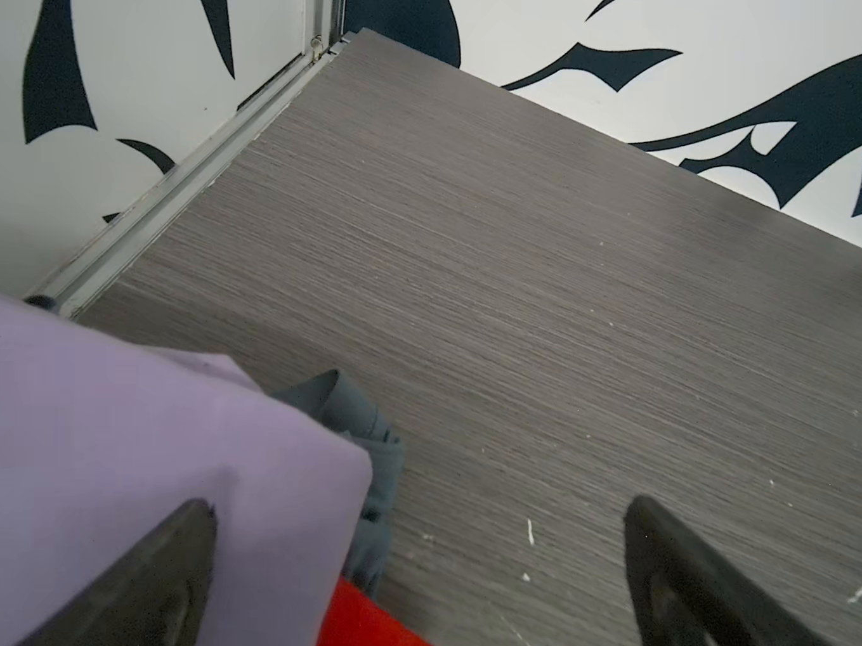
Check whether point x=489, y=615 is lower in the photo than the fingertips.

Yes.

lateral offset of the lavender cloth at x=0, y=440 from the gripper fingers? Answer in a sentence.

I need to move sideways to line up with the lavender cloth at x=0, y=440, and the move is 103 mm to the left.

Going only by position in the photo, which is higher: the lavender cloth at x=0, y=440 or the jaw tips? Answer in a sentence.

The lavender cloth at x=0, y=440 is higher in the photo.

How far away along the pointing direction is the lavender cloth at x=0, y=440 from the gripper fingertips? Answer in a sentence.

Along the tool axis, the lavender cloth at x=0, y=440 sits beyond the tool tip by 19 mm.

